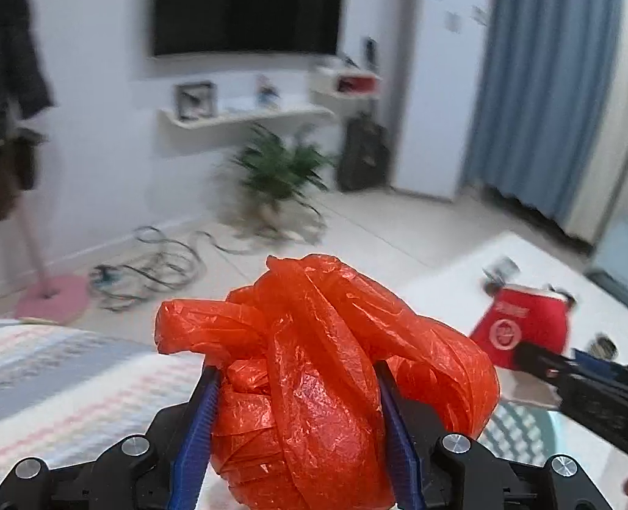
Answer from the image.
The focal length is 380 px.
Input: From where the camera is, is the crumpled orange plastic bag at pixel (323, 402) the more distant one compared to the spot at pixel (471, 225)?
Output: nope
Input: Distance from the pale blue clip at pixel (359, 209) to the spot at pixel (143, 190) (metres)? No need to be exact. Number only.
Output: no pale blue clip in this image
